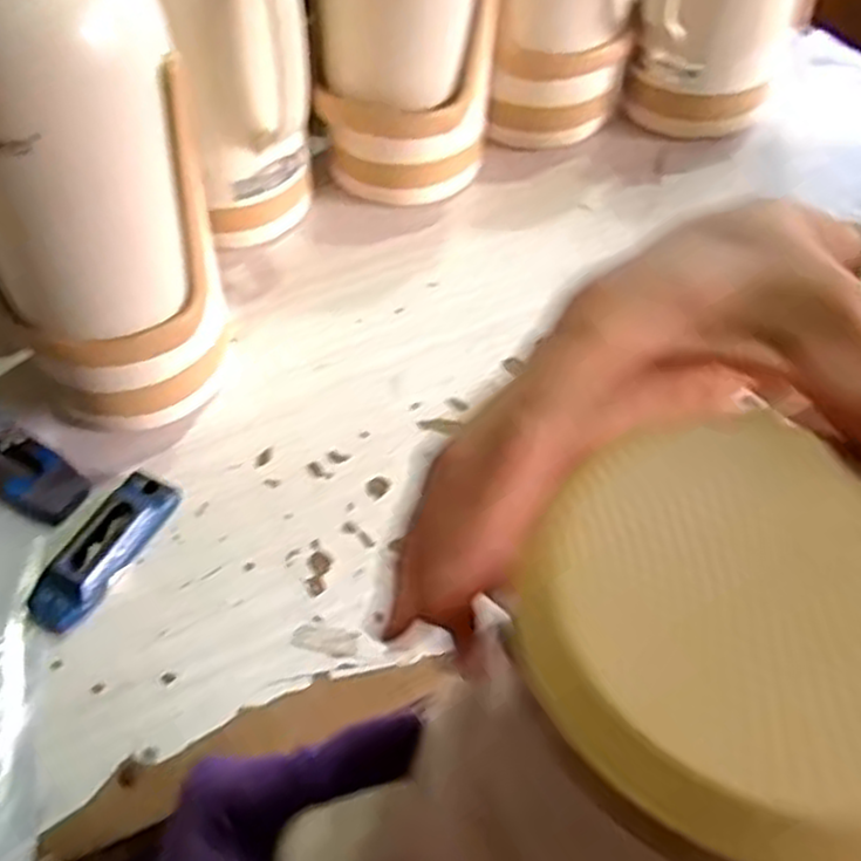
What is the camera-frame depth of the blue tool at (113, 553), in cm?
64.1
